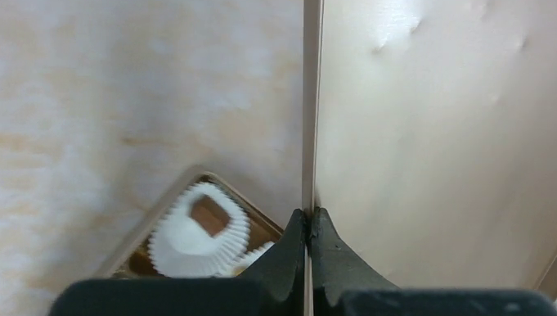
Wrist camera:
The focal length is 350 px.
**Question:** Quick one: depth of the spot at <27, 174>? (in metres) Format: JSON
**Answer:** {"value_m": 0.291}

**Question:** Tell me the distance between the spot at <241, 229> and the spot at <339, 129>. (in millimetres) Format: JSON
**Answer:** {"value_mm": 218}

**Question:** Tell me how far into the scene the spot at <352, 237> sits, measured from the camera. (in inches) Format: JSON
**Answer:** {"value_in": 6.0}

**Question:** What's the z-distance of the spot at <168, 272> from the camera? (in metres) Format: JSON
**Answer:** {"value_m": 0.303}

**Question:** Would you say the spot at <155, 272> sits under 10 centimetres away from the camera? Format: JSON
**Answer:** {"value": false}

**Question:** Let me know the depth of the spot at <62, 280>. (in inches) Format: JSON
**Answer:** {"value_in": 11.8}

